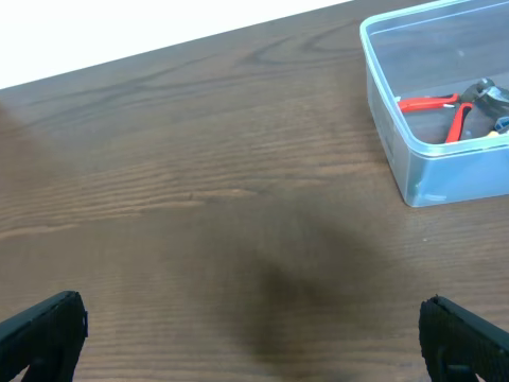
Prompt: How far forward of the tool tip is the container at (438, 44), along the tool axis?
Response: About 33.8cm.

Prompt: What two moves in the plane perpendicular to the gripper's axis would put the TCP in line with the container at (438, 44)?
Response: Go 20.3cm to the right and 5.3cm up.

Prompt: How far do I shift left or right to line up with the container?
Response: It's 20.3cm to the right.

